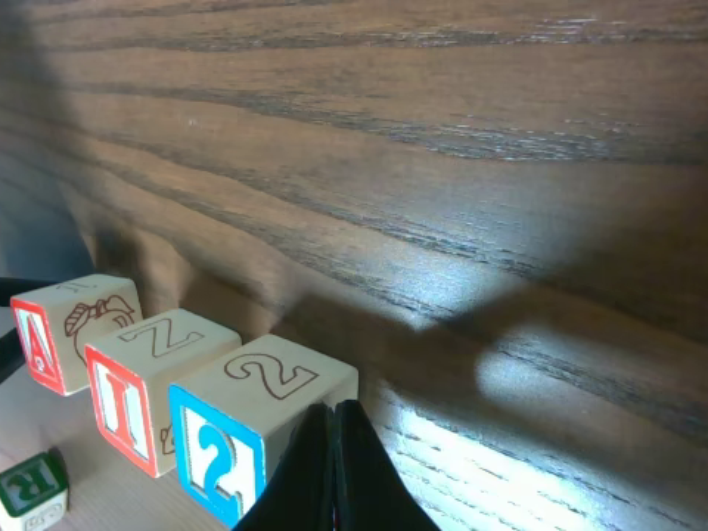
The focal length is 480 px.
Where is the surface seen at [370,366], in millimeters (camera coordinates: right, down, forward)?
(4, 22, 106)

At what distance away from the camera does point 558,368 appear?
0.081 meters

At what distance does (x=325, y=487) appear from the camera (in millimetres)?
66

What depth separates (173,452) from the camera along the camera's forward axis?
11.7cm

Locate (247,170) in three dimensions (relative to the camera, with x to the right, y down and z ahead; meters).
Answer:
(-0.026, -0.023, 0.113)

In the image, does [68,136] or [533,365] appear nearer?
[533,365]

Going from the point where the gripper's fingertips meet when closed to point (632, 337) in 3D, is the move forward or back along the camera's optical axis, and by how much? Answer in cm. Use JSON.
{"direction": "back", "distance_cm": 2.1}

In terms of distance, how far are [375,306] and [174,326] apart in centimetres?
6.3

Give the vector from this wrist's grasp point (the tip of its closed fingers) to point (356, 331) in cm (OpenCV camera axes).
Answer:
(0.6, -2.0, 1.1)

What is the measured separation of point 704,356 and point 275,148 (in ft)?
0.281

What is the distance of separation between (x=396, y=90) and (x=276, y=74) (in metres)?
0.030

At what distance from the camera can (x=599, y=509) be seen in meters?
0.084

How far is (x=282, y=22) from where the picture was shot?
0.317 ft

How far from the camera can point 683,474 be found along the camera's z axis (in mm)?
74

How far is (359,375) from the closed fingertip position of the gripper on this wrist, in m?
0.018

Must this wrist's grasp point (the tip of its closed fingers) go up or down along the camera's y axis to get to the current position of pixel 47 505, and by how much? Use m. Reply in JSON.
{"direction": "down", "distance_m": 0.099}

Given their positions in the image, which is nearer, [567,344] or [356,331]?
[567,344]

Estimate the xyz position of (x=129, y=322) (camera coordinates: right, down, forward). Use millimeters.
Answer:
(-76, 19, 157)

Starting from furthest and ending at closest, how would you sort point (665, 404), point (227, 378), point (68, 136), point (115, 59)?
1. point (68, 136)
2. point (115, 59)
3. point (227, 378)
4. point (665, 404)

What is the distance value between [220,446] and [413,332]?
0.044 meters

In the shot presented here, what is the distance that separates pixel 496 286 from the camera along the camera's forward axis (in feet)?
0.276

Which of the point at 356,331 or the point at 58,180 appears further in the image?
the point at 58,180

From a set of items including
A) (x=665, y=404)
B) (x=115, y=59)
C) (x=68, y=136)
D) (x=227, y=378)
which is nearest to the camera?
(x=665, y=404)

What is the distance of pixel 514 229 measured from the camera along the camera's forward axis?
0.080 metres

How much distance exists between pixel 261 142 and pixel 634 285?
0.078m

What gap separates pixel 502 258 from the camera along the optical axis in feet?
0.270

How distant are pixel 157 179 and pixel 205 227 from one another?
2.4cm
